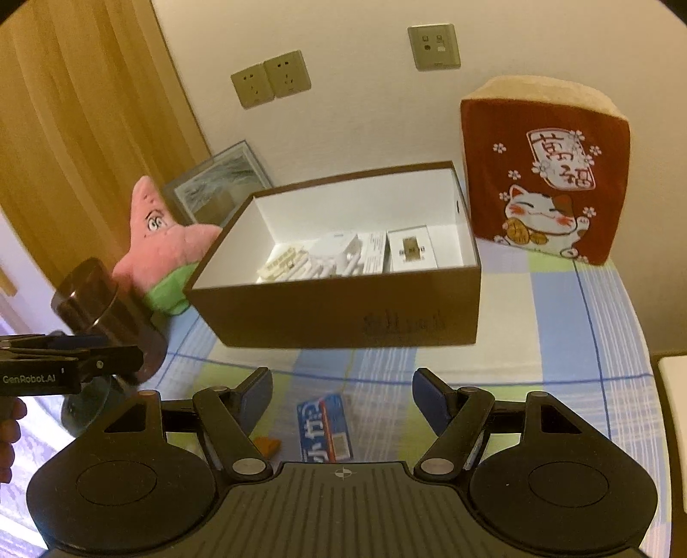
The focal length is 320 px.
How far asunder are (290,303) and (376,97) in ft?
1.491

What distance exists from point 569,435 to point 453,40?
61.7cm

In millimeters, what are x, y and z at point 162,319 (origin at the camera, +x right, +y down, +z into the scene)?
(-337, 44, 533)

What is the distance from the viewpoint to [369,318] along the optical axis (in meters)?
0.336

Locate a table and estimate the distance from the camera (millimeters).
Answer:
(558, 326), 321 millimeters

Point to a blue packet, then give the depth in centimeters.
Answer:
(326, 427), 29.0 centimeters

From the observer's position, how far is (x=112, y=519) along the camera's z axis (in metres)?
0.034

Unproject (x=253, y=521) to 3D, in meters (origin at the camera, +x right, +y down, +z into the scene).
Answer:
(-0.015, 0.037, 0.042)

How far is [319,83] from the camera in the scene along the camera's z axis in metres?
0.535

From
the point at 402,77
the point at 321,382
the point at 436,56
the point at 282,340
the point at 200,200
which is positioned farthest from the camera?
the point at 200,200

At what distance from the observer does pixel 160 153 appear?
0.547 m

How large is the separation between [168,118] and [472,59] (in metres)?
0.629

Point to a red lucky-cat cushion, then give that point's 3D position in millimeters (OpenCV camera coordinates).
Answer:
(545, 172), at (257, -157, 326)

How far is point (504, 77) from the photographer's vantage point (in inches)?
14.83

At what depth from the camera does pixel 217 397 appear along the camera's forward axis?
0.087m

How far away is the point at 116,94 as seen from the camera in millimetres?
406

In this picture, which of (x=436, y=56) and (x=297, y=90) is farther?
(x=297, y=90)

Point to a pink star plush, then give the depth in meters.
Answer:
(163,241), 0.464 meters

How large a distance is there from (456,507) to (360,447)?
276mm

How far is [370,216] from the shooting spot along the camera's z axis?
1.698 feet

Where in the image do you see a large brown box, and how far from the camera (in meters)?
[344,318], 0.341 meters

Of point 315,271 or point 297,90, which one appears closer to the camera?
point 315,271
